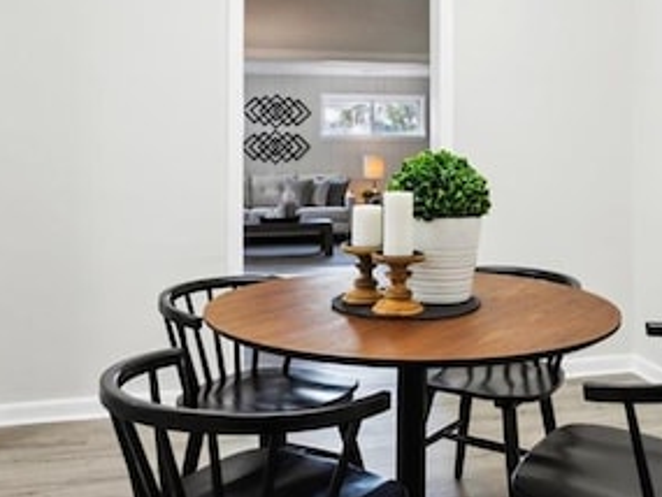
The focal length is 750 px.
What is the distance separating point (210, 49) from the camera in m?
3.35

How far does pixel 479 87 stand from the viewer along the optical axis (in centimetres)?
352

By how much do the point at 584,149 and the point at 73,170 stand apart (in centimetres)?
237

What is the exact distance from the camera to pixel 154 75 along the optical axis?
10.9 feet

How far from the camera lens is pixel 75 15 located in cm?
326

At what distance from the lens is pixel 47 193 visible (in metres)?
3.32

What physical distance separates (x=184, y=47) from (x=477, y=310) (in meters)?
2.11

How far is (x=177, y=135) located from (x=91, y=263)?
2.14ft

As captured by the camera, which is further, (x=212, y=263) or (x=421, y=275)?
(x=212, y=263)

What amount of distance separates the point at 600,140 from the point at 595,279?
70 cm

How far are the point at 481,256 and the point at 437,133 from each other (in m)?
0.64

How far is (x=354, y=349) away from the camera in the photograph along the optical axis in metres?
1.46

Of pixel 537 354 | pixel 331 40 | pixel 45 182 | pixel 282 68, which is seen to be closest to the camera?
pixel 537 354

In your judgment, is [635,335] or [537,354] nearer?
[537,354]

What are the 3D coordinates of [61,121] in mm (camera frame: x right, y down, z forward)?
(-1121, -546, 3296)

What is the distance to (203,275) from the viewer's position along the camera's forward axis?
346 centimetres

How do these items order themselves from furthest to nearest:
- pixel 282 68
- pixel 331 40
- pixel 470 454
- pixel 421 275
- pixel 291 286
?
pixel 282 68 → pixel 331 40 → pixel 470 454 → pixel 291 286 → pixel 421 275

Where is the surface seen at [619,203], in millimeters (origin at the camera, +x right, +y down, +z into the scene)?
(1463, -229, 3659)

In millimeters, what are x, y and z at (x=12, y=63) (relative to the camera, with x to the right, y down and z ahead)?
(-1307, -779, 3246)

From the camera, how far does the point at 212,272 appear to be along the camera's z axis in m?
3.46

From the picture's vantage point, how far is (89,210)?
335 centimetres

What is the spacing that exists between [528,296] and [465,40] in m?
1.90

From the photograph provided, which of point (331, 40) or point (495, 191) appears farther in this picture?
point (331, 40)
